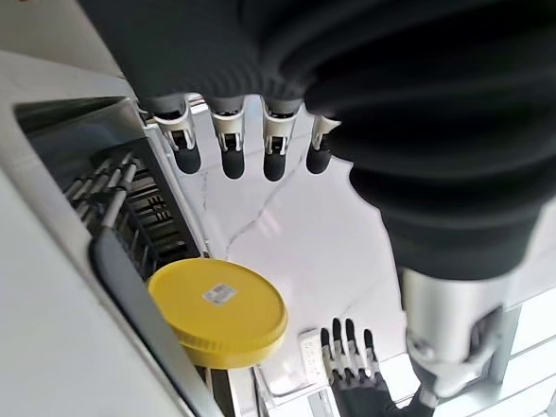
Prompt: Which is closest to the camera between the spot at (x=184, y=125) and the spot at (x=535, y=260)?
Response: spot at (x=184, y=125)

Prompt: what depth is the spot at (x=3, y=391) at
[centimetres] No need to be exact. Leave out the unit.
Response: 6

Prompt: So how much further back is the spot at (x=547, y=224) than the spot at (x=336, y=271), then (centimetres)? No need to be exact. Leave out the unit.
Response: 15

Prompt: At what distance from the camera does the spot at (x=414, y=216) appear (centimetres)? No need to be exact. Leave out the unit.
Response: 7

